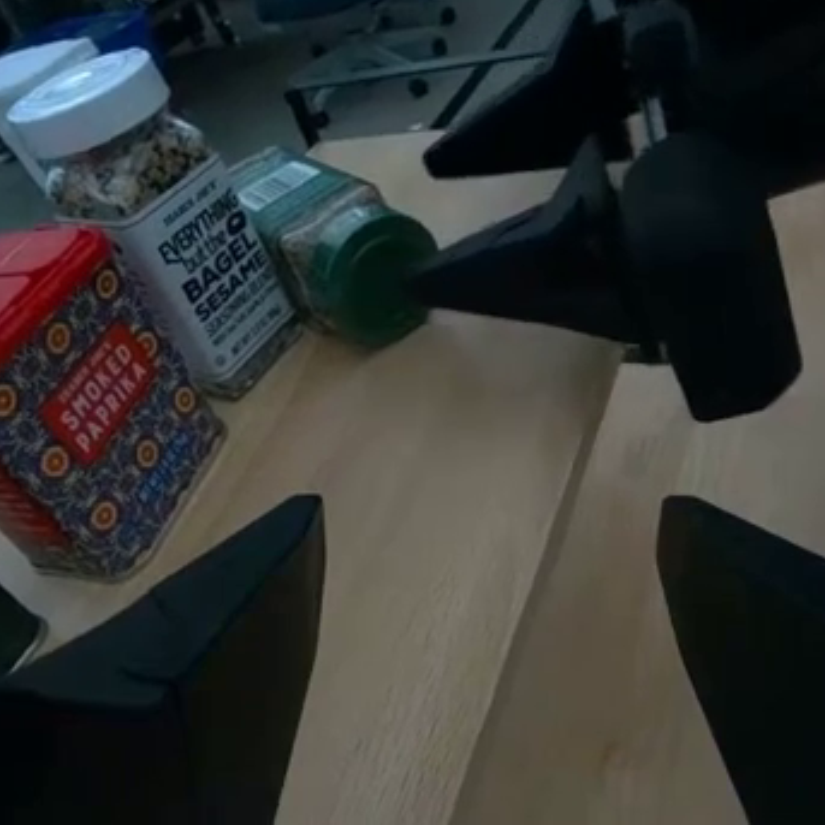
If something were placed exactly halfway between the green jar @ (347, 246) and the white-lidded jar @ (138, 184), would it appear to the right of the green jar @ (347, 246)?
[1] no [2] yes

[1]

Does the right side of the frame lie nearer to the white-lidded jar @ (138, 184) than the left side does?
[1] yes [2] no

[2]

